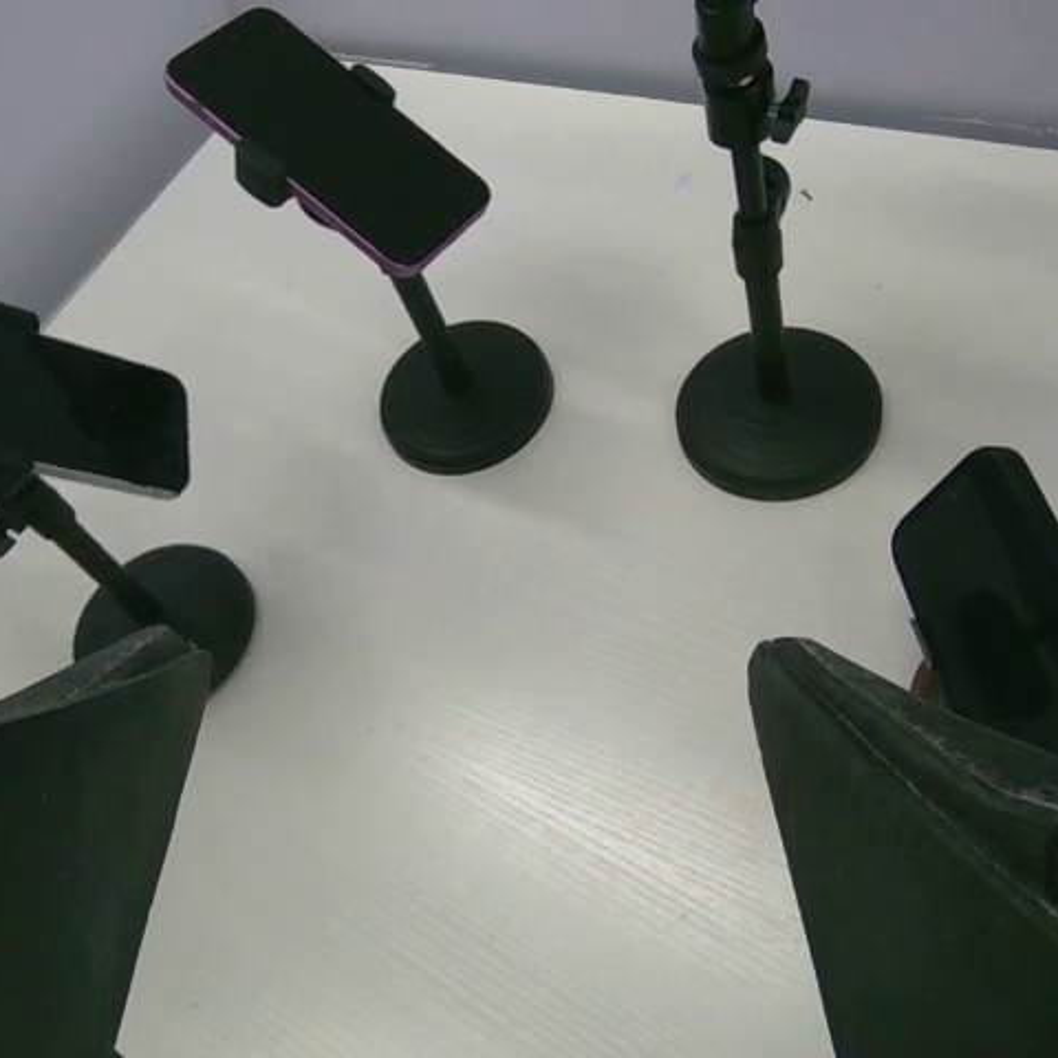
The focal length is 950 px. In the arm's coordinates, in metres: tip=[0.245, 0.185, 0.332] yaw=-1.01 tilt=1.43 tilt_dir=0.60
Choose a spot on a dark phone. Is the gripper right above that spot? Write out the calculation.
Dark phone: at (1026, 660)
Spot straight below the gripper: (691, 941)
Gap right in the image ≈ 0.141 m
Gap up in the image ≈ 0.077 m
Image right, in the arm's axes = (cos(yaw), sin(yaw)) = (cos(-1.01), sin(-1.01)) = (0.532, -0.847)
Image up, in the arm's axes = (-sin(yaw), cos(yaw)) = (0.847, 0.532)
Move = gap right * image right + gap up * image up = 0.141 * (0.532, -0.847) + 0.077 * (0.847, 0.532) = (0.140, -0.078) m
New position = tip + move = (0.245, 0.185) + (0.140, -0.078) = (0.385, 0.107) m
Distance to move = sqrt(0.140^2 + (-0.078)^2) = 0.160 m
Lined up (within 0.02 m)? 0.160 >= 0.02, so no
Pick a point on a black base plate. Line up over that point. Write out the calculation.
Black base plate: at (774, 450)
Spot straight below the gripper: (691, 941)
Gap right in the image ≈ 0.072 m
Gap up in the image ≈ 0.241 m
Image right, in the arm's axes = (cos(yaw), sin(yaw)) = (cos(-1.01), sin(-1.01)) = (0.532, -0.847)
Image up, in the arm's axes = (-sin(yaw), cos(yaw)) = (0.847, 0.532)
Move = gap right * image right + gap up * image up = 0.072 * (0.532, -0.847) + 0.241 * (0.847, 0.532) = (0.242, 0.067) m
New position = tip + move = (0.245, 0.185) + (0.242, 0.067) = (0.487, 0.252) m
Distance to move = sqrt(0.242^2 + 0.067^2) = 0.251 m
Lined up already (within 0.02 m)? 0.251 >= 0.02, so no
